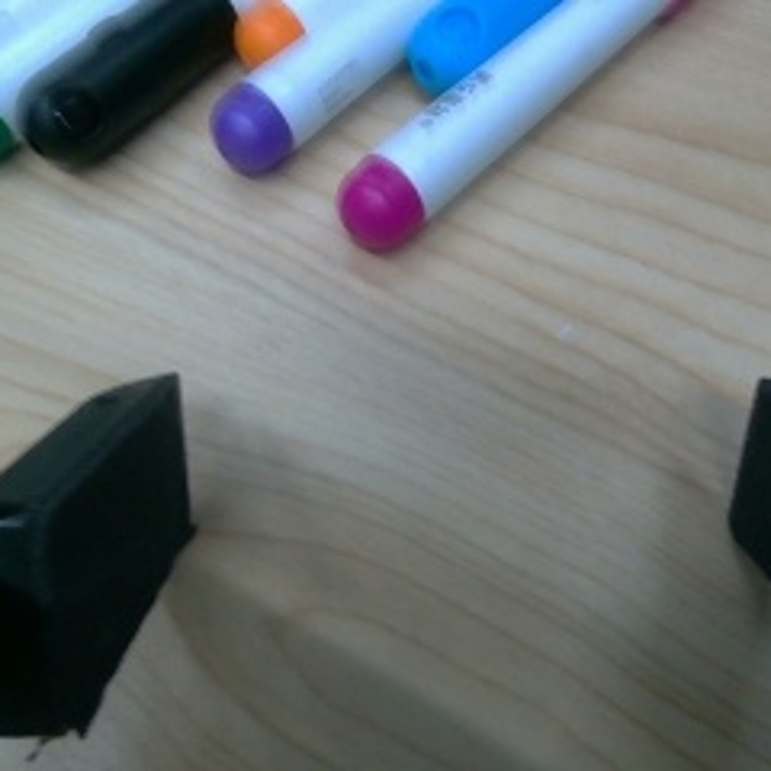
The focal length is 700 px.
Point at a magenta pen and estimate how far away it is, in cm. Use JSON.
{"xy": [380, 200], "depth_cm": 11.5}
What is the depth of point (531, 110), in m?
0.13
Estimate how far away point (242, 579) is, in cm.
9.9
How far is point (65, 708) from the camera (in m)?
0.06
